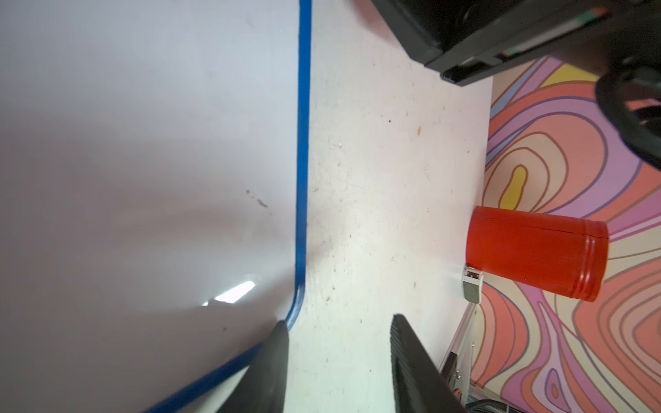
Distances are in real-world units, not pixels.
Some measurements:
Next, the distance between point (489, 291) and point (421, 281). About 406 millimetres.
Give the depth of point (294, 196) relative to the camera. About 100 millimetres.
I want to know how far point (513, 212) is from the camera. About 375 millimetres.
